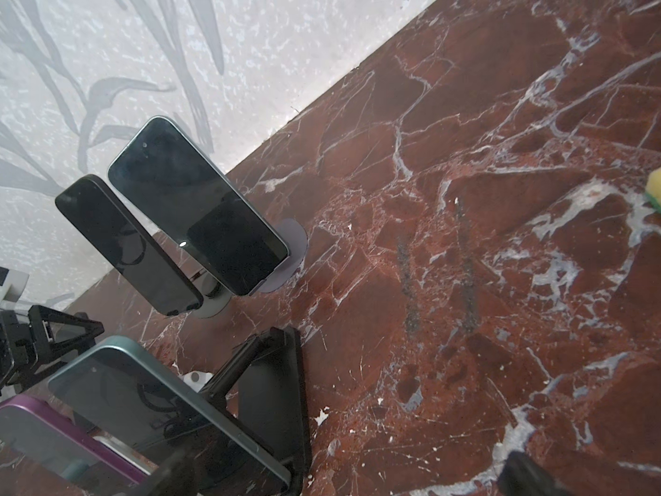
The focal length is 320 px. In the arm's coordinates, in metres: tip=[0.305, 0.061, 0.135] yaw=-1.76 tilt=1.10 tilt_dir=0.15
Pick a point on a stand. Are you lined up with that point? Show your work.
Stand: at (263, 367)
Where the gripper would land if lowered straight down: (458, 475)
Gap right in the image ≈ -0.159 m
Gap up in the image ≈ 0.084 m
Image right, in the arm's axes = (cos(yaw), sin(yaw)) = (cos(-1.76), sin(-1.76)) = (-0.188, -0.982)
Image up, in the arm's axes = (-sin(yaw), cos(yaw)) = (0.982, -0.188)
Move = gap right × image right + gap up × image up = -0.159 × (-0.188, -0.982) + 0.084 × (0.982, -0.188) = (0.112, 0.140) m
Goal = tip + move = (0.305, 0.061) + (0.112, 0.140) = (0.417, 0.201) m
Distance to move = √(0.112² + 0.140²) = 0.179 m
Lined up (within 0.02 m)? 0.179 ≥ 0.02, so no
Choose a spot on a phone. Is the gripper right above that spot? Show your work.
Phone: at (163, 175)
Where the gripper would land if lowered straight down: (458, 475)
Gap right in the image ≈ -0.160 m
Gap up in the image ≈ 0.198 m
Image right, in the arm's axes = (cos(yaw), sin(yaw)) = (cos(-1.76), sin(-1.76)) = (-0.188, -0.982)
Image up, in the arm's axes = (-sin(yaw), cos(yaw)) = (0.982, -0.188)
Move = gap right × image right + gap up × image up = -0.160 × (-0.188, -0.982) + 0.198 × (0.982, -0.188) = (0.225, 0.120) m
Goal = tip + move = (0.305, 0.061) + (0.225, 0.120) = (0.530, 0.181) m
Distance to move = √(0.225² + 0.120²) = 0.255 m
Lined up (within 0.02 m)? 0.255 ≥ 0.02, so no
